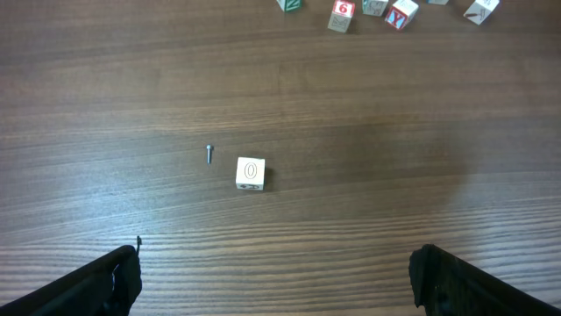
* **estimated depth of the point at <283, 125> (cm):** 37.3
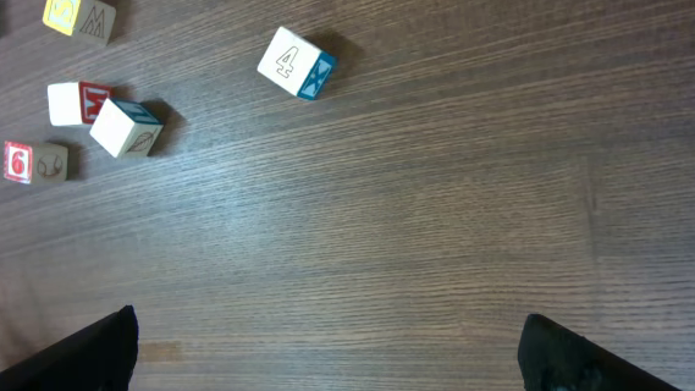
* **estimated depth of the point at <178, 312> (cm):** 30.1
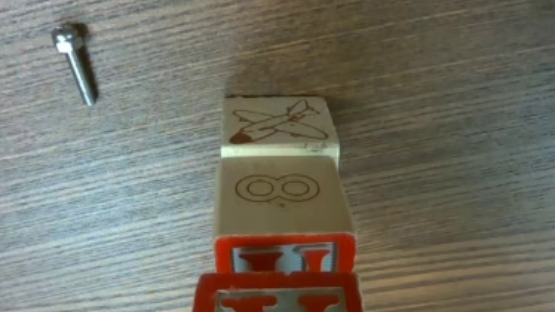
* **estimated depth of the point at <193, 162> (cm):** 15.8
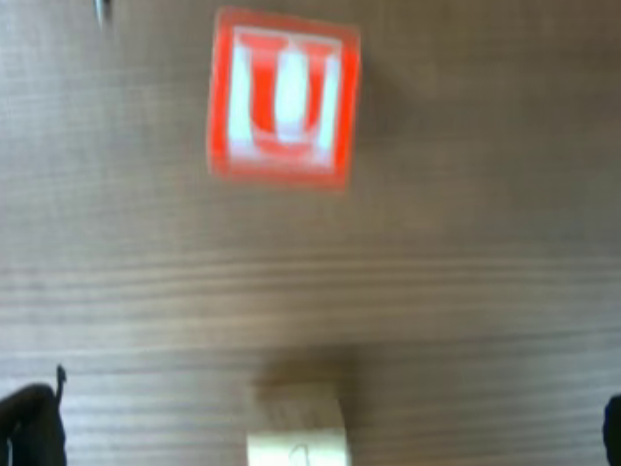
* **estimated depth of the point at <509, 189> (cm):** 18.9
